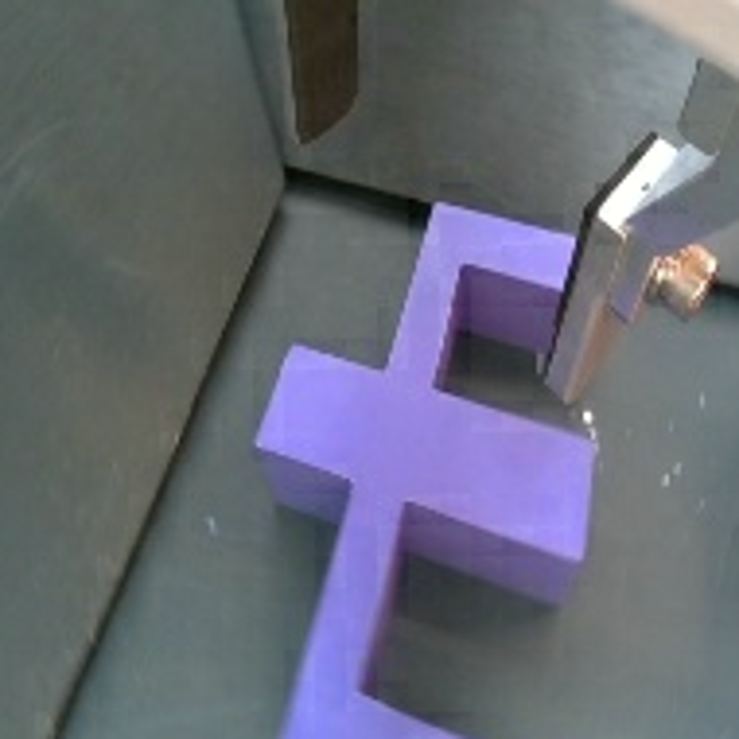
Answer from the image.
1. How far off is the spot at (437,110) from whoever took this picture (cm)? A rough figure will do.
Looks like 26 cm.
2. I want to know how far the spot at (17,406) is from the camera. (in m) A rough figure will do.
Maybe 0.19 m.
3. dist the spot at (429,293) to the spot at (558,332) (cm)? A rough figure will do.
It comes to 8 cm.
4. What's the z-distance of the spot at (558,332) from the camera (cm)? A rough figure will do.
Roughly 13 cm from the viewpoint.
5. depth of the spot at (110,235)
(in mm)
Somewhere near 214 mm.
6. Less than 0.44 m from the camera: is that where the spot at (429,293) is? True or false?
true
